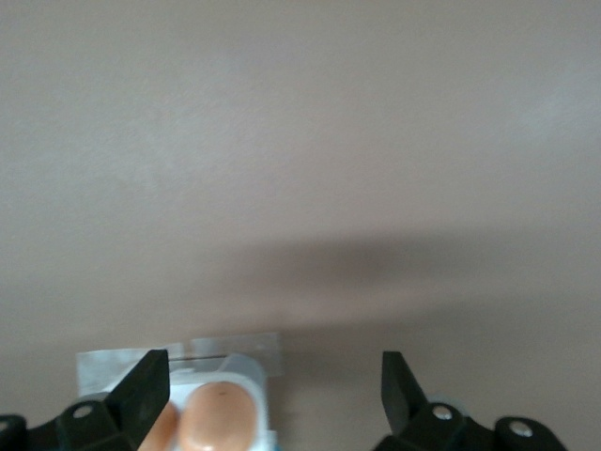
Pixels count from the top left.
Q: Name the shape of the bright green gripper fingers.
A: The gripper fingers are black, not green; they look angular.
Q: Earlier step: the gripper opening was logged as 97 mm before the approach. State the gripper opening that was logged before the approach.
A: 97 mm
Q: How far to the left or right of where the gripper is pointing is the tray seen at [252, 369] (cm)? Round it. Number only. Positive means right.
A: -2
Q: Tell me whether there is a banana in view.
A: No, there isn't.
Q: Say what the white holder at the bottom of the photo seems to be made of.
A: It seems to be made of plastic.
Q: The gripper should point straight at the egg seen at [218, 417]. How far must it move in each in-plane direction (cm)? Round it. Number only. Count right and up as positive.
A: -3, -4
